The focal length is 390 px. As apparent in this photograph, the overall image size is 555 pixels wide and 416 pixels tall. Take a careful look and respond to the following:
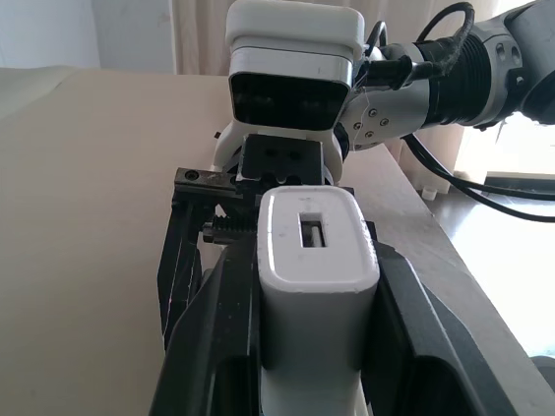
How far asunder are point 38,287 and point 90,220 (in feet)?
0.216

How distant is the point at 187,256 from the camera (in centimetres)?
16.1

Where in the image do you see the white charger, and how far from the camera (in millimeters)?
(314, 294), 67 millimeters

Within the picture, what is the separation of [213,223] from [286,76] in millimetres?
77

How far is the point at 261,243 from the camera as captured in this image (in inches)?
3.02

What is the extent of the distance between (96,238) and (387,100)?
202 mm

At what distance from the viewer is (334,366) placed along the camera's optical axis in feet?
0.257

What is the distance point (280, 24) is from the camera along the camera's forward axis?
4.93 inches

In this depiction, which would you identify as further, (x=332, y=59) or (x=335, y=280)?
(x=332, y=59)

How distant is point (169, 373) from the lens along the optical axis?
0.189 ft

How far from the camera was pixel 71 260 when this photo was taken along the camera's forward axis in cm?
22.3

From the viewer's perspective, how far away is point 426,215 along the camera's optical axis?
291 millimetres

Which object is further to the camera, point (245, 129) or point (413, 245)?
point (413, 245)

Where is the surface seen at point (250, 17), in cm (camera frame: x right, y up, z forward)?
(-0.9, 6.2, 12.7)

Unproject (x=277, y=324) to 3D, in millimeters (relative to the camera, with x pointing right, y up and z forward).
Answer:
(0, -21, 71)

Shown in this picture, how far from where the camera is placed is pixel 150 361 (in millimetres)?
164

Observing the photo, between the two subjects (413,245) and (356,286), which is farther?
(413,245)

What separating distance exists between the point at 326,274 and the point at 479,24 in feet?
0.862
